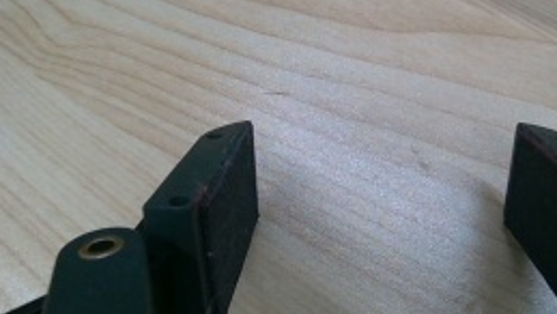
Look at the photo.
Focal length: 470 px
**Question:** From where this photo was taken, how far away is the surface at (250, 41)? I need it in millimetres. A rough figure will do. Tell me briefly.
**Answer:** Somewhere near 132 mm.

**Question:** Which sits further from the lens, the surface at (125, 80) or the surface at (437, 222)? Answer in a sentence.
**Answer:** The surface at (125, 80) is farther.

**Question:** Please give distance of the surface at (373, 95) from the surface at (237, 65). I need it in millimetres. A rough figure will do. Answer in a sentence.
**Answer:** The distance is about 38 mm.

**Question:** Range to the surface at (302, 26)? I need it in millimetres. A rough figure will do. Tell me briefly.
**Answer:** Maybe 133 mm.

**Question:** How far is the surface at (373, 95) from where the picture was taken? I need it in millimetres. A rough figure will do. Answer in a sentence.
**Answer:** The depth is 120 mm.

